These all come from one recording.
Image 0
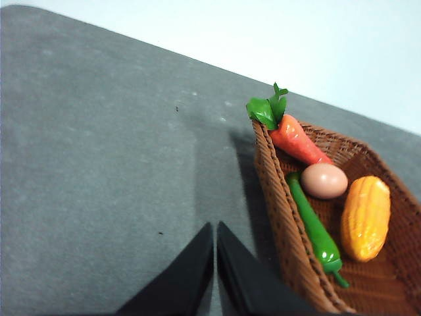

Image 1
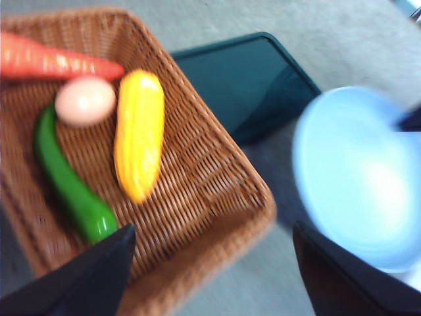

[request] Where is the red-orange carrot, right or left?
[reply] Left.
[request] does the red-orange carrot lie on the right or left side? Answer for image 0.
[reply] Right.
